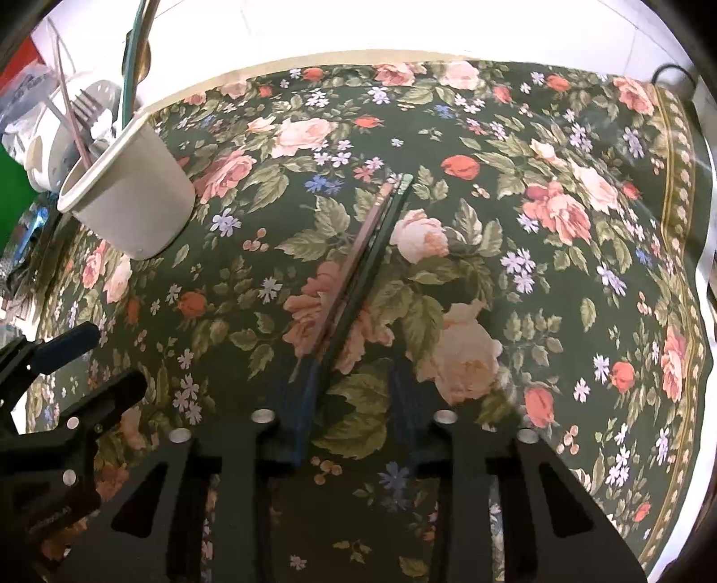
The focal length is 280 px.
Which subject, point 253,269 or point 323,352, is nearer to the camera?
point 323,352

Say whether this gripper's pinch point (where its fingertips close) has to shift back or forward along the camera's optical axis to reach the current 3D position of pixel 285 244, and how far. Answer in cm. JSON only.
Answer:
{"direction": "forward", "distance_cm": 3.2}

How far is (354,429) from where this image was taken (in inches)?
4.68

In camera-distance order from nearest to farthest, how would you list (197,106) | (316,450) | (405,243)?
(316,450)
(405,243)
(197,106)

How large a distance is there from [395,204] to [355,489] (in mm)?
160

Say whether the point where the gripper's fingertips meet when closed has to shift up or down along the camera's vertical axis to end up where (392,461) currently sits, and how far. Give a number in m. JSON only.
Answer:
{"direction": "down", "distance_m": 0.040}

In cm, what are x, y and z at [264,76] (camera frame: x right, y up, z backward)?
(-10.1, 25.8, -23.7)

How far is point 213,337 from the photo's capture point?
5.72 inches

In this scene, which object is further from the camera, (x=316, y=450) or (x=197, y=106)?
(x=197, y=106)

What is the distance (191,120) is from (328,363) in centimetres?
35.6

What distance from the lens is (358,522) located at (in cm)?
10.0

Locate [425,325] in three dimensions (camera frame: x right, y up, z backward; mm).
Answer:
(37, -14, -133)

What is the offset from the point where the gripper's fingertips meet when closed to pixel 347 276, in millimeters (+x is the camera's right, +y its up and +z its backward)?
(-3, 47, -19)

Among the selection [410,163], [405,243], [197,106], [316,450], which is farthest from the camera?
[197,106]

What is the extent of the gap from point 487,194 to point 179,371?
0.224m

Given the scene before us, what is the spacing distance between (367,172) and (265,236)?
0.081 m

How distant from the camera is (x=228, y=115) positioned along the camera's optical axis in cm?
24.5

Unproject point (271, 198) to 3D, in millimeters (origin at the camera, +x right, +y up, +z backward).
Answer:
(-55, 68, -179)

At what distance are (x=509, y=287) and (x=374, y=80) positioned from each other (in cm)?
24.7

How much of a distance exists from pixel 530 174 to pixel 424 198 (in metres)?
0.094

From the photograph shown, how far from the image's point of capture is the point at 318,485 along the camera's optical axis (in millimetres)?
110

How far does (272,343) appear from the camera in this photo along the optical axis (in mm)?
140

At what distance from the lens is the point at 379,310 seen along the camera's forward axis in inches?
5.47

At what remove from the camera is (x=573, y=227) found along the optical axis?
0.448 ft

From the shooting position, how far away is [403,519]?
9.8 centimetres

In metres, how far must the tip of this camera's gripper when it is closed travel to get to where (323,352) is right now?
0.018
